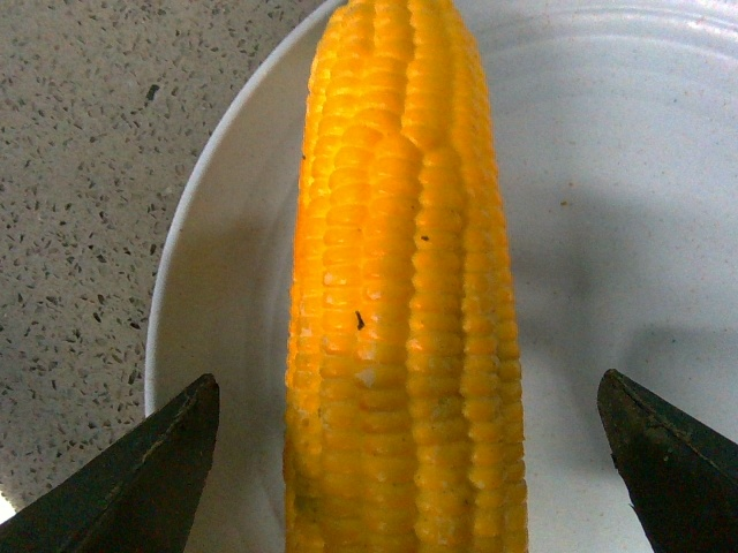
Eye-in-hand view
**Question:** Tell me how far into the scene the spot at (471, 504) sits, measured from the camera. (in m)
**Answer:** 0.070 m

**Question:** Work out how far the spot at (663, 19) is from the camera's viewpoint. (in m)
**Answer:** 0.115 m

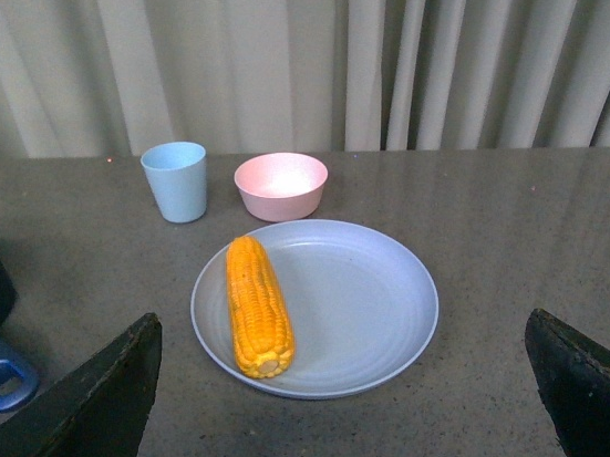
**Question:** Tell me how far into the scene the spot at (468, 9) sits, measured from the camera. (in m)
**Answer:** 0.601 m

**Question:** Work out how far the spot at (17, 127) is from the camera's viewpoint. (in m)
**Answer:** 0.695 m

